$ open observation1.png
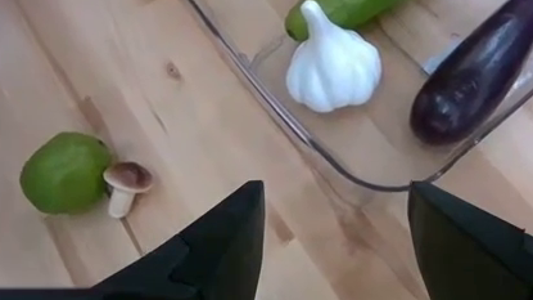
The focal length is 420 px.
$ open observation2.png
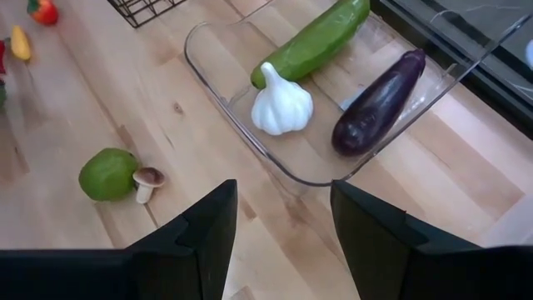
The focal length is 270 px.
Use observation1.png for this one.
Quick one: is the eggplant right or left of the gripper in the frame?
right
